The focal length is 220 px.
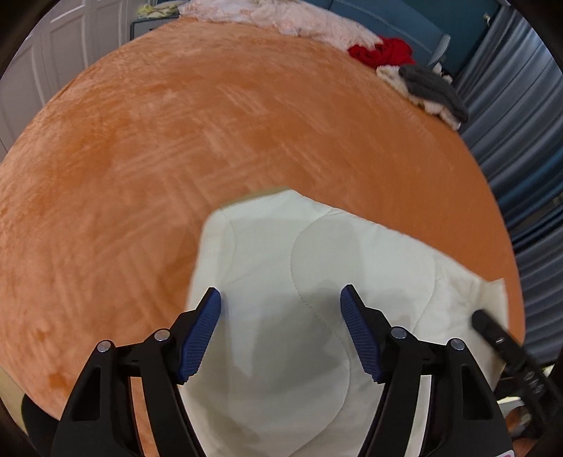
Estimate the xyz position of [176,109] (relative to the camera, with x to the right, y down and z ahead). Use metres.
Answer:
(-0.184, -0.219, 0.297)

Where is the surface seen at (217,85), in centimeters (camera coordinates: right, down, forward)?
(-13.4, -31.0, 35.7)

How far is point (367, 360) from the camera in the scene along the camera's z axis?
7.2 centimetres

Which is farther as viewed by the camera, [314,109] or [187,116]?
[314,109]

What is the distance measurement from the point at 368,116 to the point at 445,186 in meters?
0.275

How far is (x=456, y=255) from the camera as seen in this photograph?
34.3 cm

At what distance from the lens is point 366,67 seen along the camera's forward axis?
788 mm

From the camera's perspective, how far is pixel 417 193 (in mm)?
378

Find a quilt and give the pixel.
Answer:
(317, 299)

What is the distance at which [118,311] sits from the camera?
0.160 m

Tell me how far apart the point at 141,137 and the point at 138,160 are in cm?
5.1

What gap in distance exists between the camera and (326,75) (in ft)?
1.747

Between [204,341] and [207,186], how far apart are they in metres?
0.205

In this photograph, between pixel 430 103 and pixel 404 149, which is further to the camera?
pixel 430 103

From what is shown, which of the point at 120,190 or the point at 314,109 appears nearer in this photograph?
the point at 120,190

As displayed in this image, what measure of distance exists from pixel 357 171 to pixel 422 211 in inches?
6.25

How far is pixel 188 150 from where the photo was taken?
0.266 metres

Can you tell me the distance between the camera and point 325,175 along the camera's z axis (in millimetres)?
314
